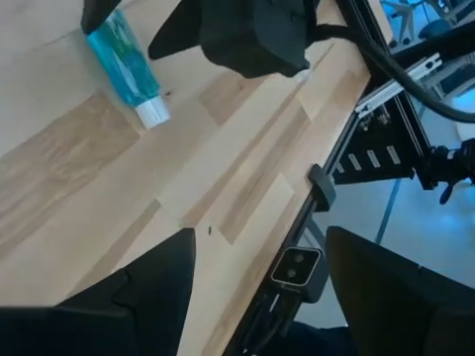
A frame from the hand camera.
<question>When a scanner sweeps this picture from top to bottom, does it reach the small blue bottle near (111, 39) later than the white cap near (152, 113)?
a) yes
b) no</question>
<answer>b</answer>
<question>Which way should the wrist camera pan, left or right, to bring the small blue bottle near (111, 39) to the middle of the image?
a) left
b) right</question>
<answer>a</answer>
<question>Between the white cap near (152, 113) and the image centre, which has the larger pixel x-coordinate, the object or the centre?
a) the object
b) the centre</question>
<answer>b</answer>
